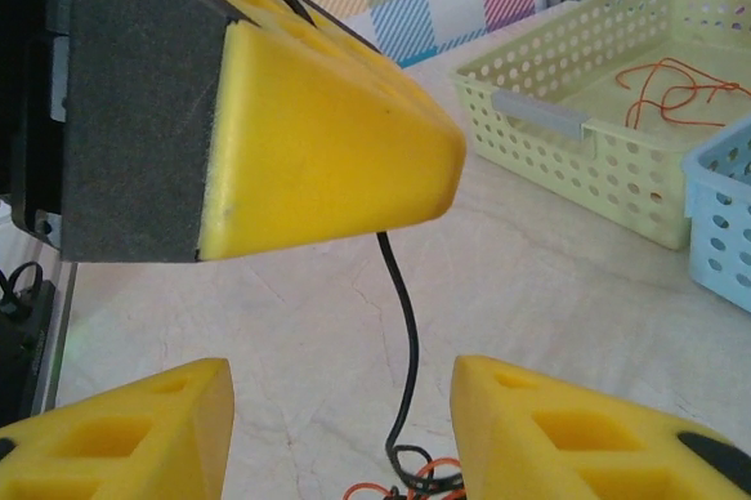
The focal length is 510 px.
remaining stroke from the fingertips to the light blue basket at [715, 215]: 0.151 meters
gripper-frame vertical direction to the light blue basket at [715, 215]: down
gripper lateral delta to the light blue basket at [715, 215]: right by 0.188 meters
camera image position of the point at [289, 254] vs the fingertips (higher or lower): higher
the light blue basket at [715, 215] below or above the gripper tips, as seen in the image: above
